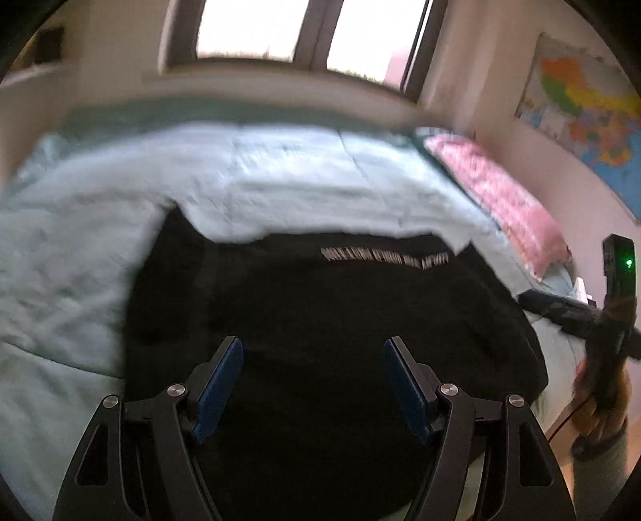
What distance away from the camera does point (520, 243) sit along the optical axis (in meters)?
0.539

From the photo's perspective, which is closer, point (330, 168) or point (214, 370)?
point (214, 370)

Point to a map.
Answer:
[585,116]

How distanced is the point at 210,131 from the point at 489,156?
3.601 feet

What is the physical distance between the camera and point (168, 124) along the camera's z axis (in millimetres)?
547

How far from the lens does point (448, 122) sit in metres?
0.887

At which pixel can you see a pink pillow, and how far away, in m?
(504, 204), 0.596 m

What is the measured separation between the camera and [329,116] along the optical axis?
80.6 cm

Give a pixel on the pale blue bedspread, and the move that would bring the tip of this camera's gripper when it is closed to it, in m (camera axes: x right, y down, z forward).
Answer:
[280, 172], offset (-0.070, -0.238, 0.337)

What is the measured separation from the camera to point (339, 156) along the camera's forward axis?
60.3 centimetres

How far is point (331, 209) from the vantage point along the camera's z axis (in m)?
0.415

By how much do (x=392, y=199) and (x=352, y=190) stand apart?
0.316ft

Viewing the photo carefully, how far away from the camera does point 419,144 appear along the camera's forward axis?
87.4cm

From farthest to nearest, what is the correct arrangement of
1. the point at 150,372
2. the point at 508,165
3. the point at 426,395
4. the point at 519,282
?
the point at 508,165 → the point at 519,282 → the point at 150,372 → the point at 426,395

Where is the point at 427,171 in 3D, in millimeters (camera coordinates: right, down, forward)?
(381, -345, 729)

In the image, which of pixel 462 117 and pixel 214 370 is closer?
pixel 214 370

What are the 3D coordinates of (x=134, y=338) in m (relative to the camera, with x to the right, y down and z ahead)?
(-0.150, 0.054, 0.162)

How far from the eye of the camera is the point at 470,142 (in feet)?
2.464

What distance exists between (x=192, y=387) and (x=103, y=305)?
0.199m

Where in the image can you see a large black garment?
(320, 320)

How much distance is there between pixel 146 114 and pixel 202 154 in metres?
0.433
